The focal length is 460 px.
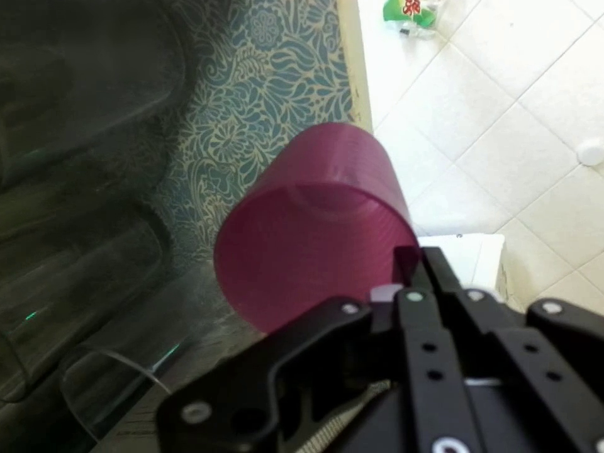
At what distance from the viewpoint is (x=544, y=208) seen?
1.887 ft

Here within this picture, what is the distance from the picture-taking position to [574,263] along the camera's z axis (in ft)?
1.93

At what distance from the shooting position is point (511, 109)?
543 millimetres

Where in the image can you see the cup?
[315, 251]

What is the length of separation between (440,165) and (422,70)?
0.13 m

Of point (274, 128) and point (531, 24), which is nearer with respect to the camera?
point (274, 128)

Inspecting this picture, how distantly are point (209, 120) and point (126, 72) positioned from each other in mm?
58

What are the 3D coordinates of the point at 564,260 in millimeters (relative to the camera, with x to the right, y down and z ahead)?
(348, 46, 593)

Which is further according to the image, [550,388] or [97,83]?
[97,83]

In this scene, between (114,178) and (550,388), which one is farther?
(114,178)

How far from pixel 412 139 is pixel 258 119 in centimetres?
37.9

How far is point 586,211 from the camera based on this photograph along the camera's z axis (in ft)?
1.82

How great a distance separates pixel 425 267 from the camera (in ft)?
0.50

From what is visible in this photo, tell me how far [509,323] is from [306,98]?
7.42 inches

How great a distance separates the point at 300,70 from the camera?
0.846 ft

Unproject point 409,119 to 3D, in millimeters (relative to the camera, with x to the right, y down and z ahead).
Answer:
(143, -142, 605)

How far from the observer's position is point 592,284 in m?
0.59

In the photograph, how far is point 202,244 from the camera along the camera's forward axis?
0.36 meters
